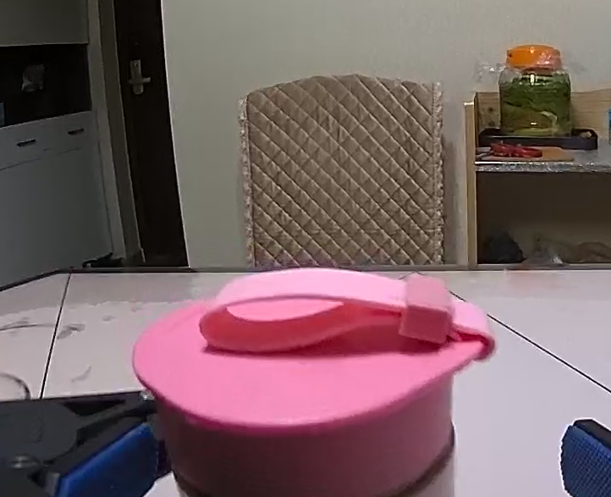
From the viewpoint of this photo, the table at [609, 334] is 0.5 m away.
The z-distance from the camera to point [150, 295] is 0.7 m.
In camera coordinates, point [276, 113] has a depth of 1.3 m.
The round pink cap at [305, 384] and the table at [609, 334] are 0.4 m apart.
